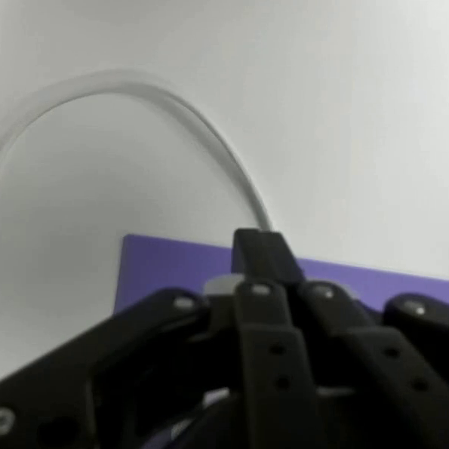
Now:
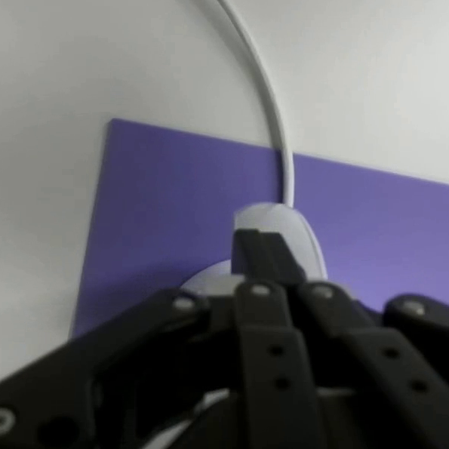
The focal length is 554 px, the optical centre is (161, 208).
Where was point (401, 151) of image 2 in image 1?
[377, 250]
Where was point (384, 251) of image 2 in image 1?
hidden
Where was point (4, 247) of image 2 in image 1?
[33, 352]
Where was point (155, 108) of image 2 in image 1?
[163, 223]
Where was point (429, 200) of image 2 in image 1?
[405, 290]
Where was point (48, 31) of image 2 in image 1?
[69, 163]
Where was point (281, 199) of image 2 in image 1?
hidden
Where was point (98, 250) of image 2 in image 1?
hidden
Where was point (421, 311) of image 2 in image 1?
on the gripper
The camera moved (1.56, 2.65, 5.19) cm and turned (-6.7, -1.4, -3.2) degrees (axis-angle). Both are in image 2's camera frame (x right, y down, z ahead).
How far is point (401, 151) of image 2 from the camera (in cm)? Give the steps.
In image 1: (377, 250)
Lens distortion: small
Corrected for the turn = (377, 250) rotated by (6.7, 1.4, 3.2) degrees = (391, 198)
Disparity in y = 198 - 151 = 47 px
Pixels from centre = 198 - 208 = -10 px
Depth = (focal length · move down - pixels from centre · move ahead) / disparity = (554 · 2.65 - (-10) · 5.19) / 47 = (1468.1 - (-51.9)) / 47 = 1520 / 47 = 32.3 cm
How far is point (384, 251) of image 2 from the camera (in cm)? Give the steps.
In image 1: hidden, so can't triangulate
Depth ≈ 33.8 cm
